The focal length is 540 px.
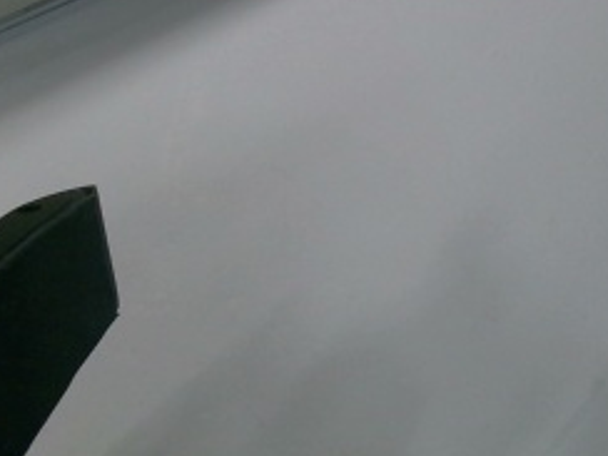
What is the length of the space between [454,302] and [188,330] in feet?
0.227

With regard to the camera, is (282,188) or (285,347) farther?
(282,188)

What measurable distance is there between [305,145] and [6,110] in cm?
9.7

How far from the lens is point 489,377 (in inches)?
5.14

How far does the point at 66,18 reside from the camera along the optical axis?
0.666ft

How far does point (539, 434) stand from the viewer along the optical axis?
0.404 ft

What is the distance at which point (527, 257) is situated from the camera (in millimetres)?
149

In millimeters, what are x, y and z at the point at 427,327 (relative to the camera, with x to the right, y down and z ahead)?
(32, 26, 138)

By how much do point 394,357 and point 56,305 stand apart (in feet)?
0.269

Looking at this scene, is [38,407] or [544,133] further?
[544,133]

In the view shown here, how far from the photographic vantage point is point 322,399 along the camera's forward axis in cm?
12.9

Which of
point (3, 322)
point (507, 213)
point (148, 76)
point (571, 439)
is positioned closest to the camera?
point (3, 322)

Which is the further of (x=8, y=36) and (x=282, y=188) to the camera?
(x=8, y=36)

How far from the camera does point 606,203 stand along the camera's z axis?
159mm

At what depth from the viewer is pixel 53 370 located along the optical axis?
0.258ft

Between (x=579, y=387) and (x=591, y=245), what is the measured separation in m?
0.043

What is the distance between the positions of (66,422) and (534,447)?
0.352ft

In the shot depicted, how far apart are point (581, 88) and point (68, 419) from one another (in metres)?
0.187

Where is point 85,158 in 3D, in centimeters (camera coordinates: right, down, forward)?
(-6.6, -2.1, 16.8)

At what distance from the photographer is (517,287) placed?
0.472 feet

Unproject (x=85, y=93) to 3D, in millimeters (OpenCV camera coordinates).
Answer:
(-72, -45, 183)

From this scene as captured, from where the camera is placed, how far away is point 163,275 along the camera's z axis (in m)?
0.146

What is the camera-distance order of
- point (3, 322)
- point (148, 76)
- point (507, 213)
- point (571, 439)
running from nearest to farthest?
1. point (3, 322)
2. point (571, 439)
3. point (507, 213)
4. point (148, 76)
